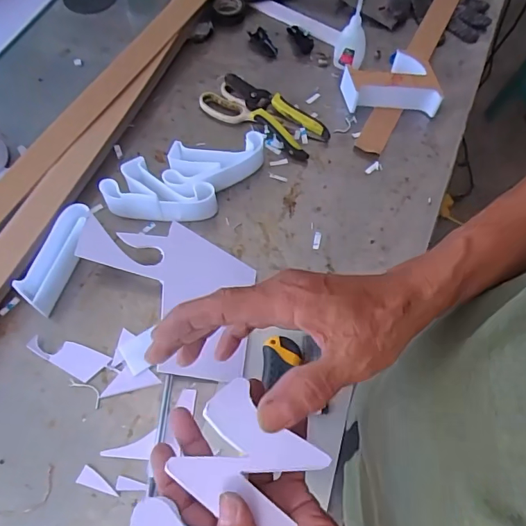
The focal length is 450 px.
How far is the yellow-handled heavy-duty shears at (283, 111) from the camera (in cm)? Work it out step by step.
Opposite edges: (224, 82), (330, 134)
Actual span parallel to the image plane: about 16.9 cm
Span in pixels = sqrt((330 - 224)^2 + (134 - 82)^2) = 118 px
Distance = focal length * actual span / span in pixels = 450 * 16.9 / 118 = 64.4 cm
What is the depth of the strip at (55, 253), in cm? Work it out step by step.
Opposite edges: (90, 210), (26, 301)
Actual span parallel to the image plane: about 12.9 cm
Span in pixels = sqrt((90 - 26)^2 + (301 - 210)^2) = 111 px
Distance = focal length * actual span / span in pixels = 450 * 12.9 / 111 = 52.3 cm
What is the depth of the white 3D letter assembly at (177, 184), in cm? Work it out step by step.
Opposite edges: (98, 186), (262, 165)
Actual span parallel to the image plane: about 21.0 cm
Span in pixels = sqrt((262 - 98)^2 + (186 - 165)^2) = 165 px
Distance = focal length * actual span / span in pixels = 450 * 21.0 / 165 = 57.3 cm
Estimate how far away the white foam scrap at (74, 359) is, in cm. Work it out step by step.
Opposite edges: (31, 339), (99, 371)
Actual span parallel to the image plane: about 8.2 cm
Span in pixels = sqrt((99 - 31)^2 + (371 - 339)^2) = 75 px
Distance = focal length * actual span / span in pixels = 450 * 8.2 / 75 = 49.2 cm
